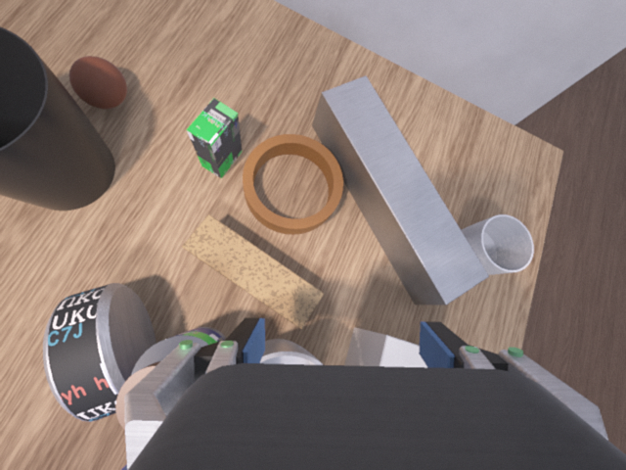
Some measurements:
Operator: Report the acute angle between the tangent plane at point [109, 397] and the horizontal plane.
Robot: 42°
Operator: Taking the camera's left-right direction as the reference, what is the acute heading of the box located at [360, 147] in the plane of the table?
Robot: 61°
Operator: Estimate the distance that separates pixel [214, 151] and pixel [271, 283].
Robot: 12 cm
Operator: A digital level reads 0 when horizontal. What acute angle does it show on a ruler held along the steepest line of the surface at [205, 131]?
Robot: 0°
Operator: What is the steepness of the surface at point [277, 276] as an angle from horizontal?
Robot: 0°
